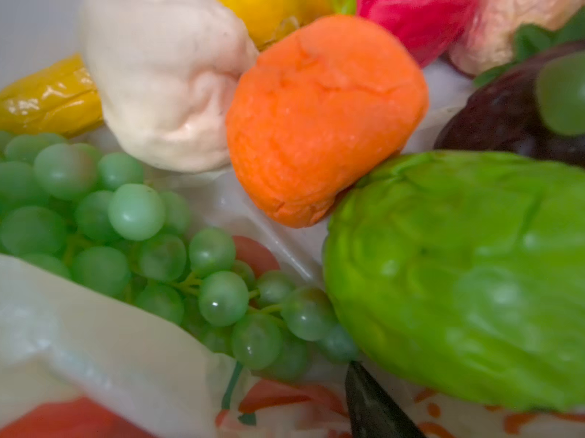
For alignment with the yellow banana seen at 45,100, how should the TCP move sideways and vertically in the tool frame? Reply in plain English.
Answer: The lateral and vertical move bringing the gripper in line with the yellow banana seen at 45,100 is 11.3 cm left and 8.8 cm up.
How far must the end effector move forward until its tips are level with the yellow banana seen at 45,100? Reply in plain English.
Answer: Measured along the approach axis, the fingertips are short of the yellow banana seen at 45,100 by 7.9 cm.
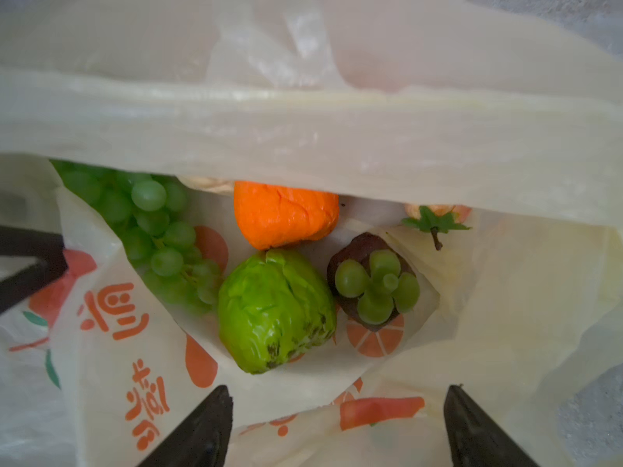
For alignment with the dark mangosteen seen at 374,283, how should the TCP move sideways and vertically in the tool frame? Reply in plain English.
Answer: The lateral and vertical move bringing the gripper in line with the dark mangosteen seen at 374,283 is 2.0 cm right and 0.2 cm up.
How far must the end effector move forward until its tips are level with the bumpy green ball seen at 276,309? Reply in plain English.
Answer: Measured along the approach axis, the fingertips are short of the bumpy green ball seen at 276,309 by 4.8 cm.
